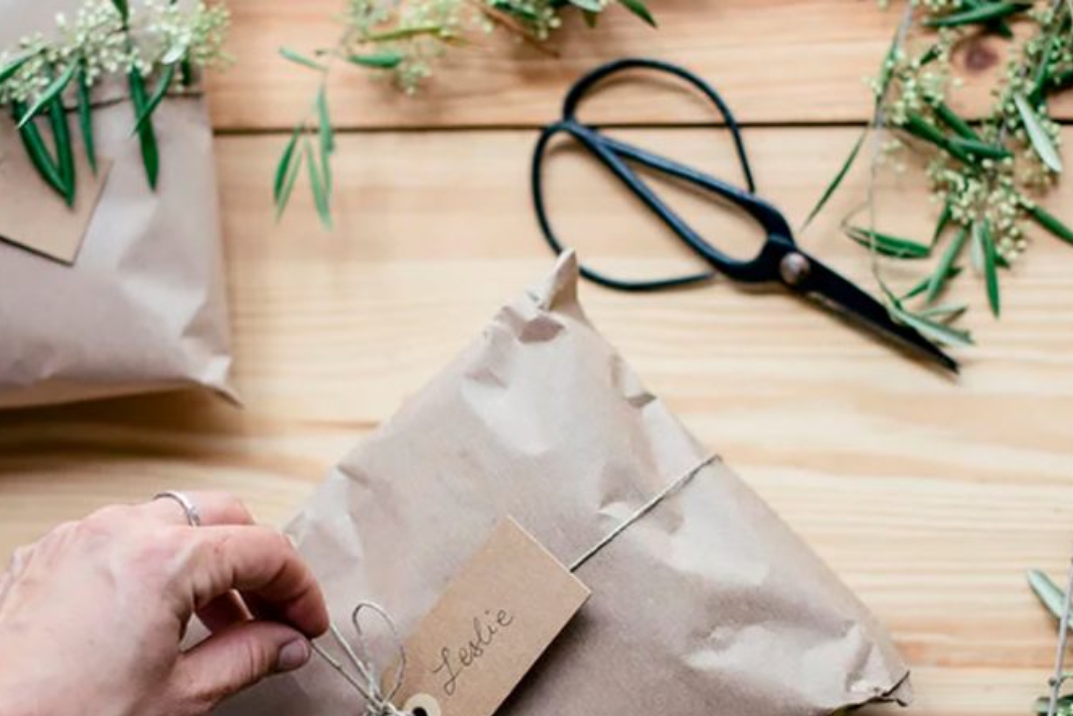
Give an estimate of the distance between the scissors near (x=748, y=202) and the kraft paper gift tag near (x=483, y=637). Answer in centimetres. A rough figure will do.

22 cm

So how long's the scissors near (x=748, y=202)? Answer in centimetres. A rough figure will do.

19 cm

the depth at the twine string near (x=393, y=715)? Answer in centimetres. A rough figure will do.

86 cm

